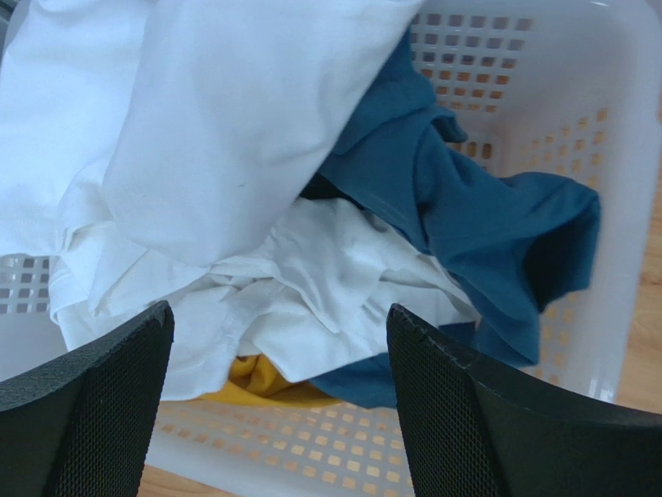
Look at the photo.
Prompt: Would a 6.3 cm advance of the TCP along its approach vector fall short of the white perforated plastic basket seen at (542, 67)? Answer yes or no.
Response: Yes.

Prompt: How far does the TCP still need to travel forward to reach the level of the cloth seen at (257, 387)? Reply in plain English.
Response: The forward offset of the cloth seen at (257, 387) from the gripper's fingertips along the gripper's pointing direction is 0.029 m.

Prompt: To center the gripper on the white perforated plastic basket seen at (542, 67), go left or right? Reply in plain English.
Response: Compared with the jaws, the white perforated plastic basket seen at (542, 67) is off to the right.

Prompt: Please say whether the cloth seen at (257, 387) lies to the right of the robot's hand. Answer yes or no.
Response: No.

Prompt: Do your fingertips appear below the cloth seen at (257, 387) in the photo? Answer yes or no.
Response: No.

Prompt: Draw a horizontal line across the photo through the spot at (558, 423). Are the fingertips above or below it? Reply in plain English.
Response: The fingertips appear above the spot at (558, 423) in the photo.

